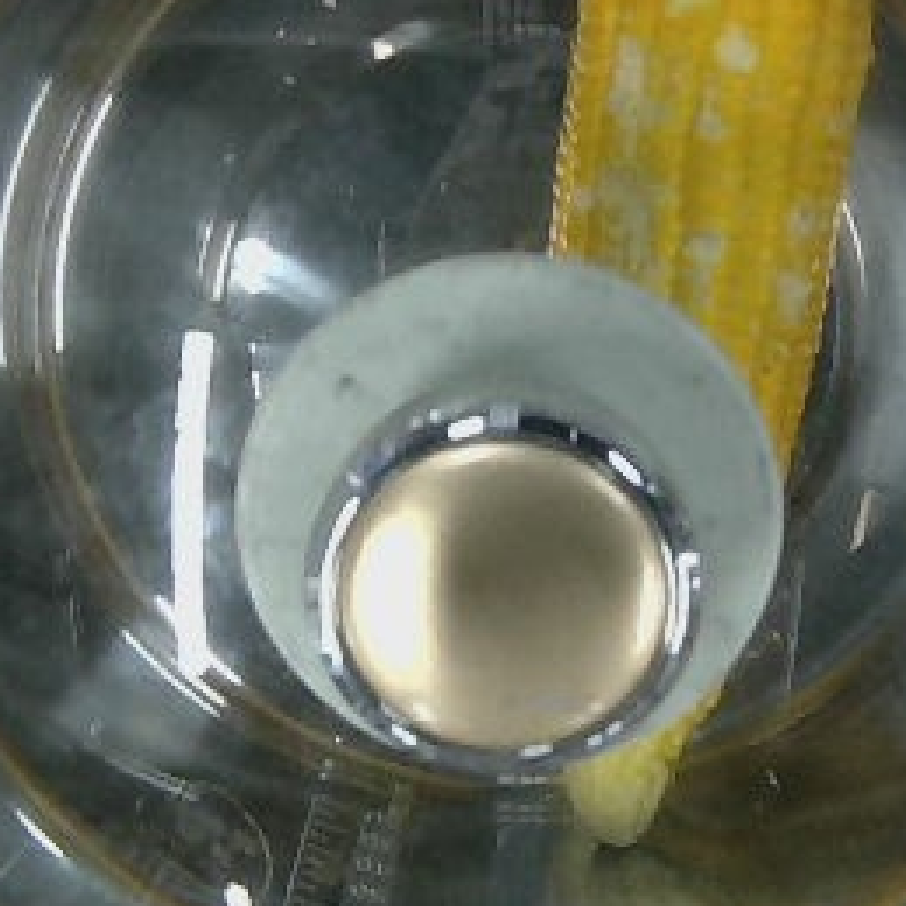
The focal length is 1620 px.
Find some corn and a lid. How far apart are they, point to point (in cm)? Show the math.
Corn: pixel (722, 47), depth: about 26.0 cm
Lid: pixel (180, 47), depth: about 29.5 cm
Offset across the image: about 9.5 cm
Depth offset = 29.5 - 26.0 = 3.5 cm
Straight-line distance = sqrt(offset across the image^2 + depth offset^2) = sqrt(9.5^2 + 3.5^2) = 10.1 cm
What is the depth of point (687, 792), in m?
0.313
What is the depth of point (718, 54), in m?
0.261
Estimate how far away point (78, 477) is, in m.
0.290
